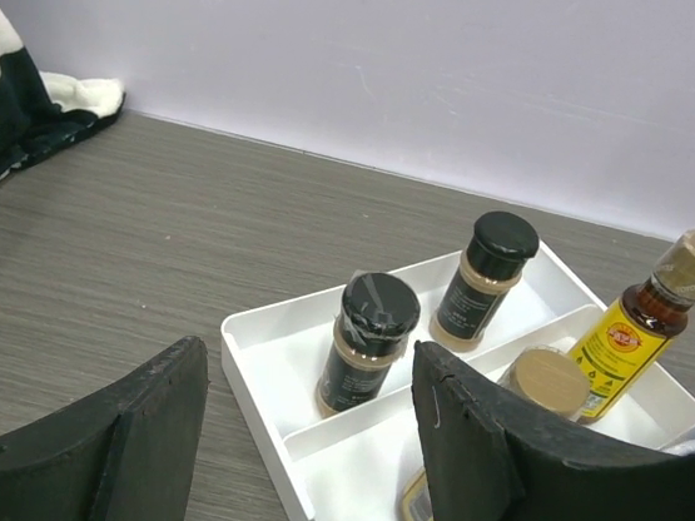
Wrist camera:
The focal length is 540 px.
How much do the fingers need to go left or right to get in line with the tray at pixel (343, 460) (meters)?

0.018 meters right

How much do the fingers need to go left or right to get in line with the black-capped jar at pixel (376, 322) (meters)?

0.031 meters right

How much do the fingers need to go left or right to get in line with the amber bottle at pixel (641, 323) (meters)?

0.180 meters right

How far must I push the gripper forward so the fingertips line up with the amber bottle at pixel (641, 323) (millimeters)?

93 millimeters

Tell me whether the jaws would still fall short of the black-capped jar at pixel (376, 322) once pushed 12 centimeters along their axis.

no

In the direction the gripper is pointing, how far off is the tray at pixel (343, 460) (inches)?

1.9 inches

